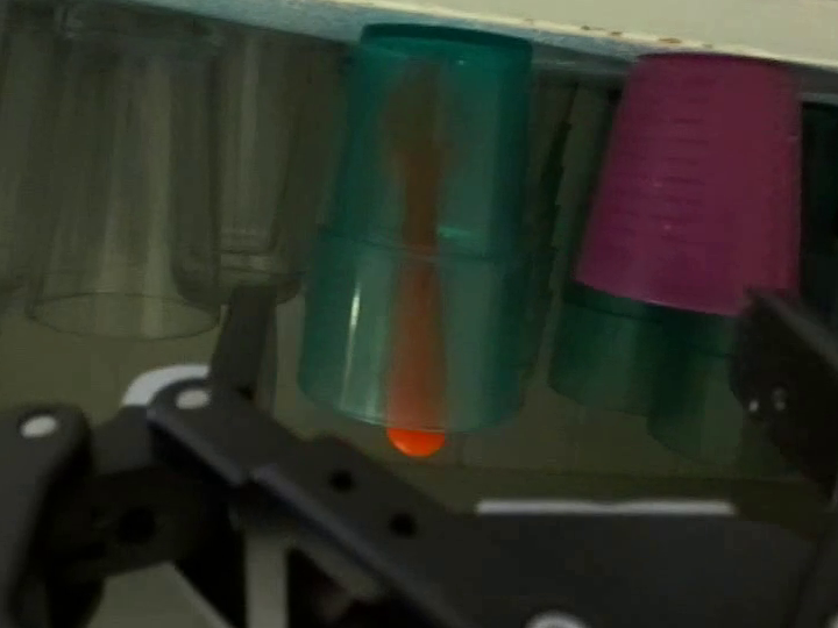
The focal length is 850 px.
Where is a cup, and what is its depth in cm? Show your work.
Location: (128, 276)
Endpoints: (53, 166), (213, 184)
Size in pixels = sqrt((213 - 53)^2 + (184 - 166)^2) = 161 px
Physical size: about 7.6 cm
Distance from the camera = focal length * physical size / size in pixels = 850 * 7.6 / 161 = 40.1 cm
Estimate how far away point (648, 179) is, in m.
0.291
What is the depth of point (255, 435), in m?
0.105
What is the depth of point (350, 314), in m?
0.312
